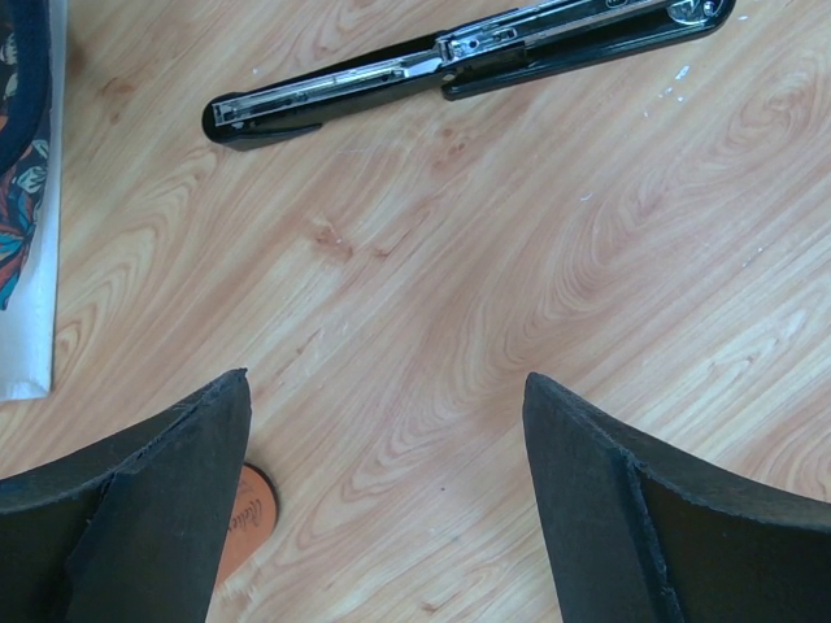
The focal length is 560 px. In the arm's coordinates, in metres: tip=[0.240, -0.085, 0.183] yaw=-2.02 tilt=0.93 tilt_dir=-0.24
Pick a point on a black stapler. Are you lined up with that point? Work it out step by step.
Black stapler: at (543, 39)
Where the gripper would land if lowered straight down: (466, 353)
Offset right in the picture ≈ 0.041 m
Offset up in the picture ≈ 0.162 m
Picture right, in the arm's axes = (cos(yaw), sin(yaw)) = (cos(-2.02), sin(-2.02)) = (-0.434, -0.901)
Picture up, in the arm's axes = (-sin(yaw), cos(yaw)) = (0.901, -0.434)
Move = offset right * picture right + offset up * picture up = 0.041 * (-0.434, -0.901) + 0.162 * (0.901, -0.434) = (0.128, -0.107) m
Target = tip + move = (0.240, -0.085) + (0.128, -0.107) = (0.368, -0.192) m
Length of the move = sqrt(0.128^2 + (-0.107)^2) = 0.167 m
Lined up (within 0.02 m)? 0.167 >= 0.02, so no
